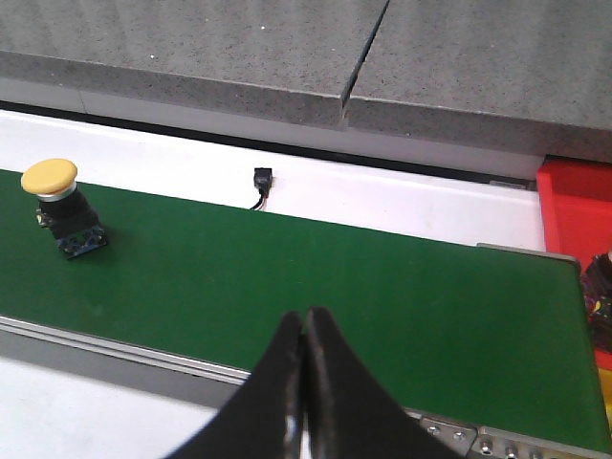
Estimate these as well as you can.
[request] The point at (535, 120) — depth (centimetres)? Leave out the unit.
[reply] 46.7
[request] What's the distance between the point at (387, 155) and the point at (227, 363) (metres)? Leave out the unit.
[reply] 0.340
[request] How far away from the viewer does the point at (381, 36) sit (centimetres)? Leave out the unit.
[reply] 61.4
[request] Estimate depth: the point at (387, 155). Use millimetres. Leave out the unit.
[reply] 564
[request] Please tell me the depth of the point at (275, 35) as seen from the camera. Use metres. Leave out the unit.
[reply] 0.621
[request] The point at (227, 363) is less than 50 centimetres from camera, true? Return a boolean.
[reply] true
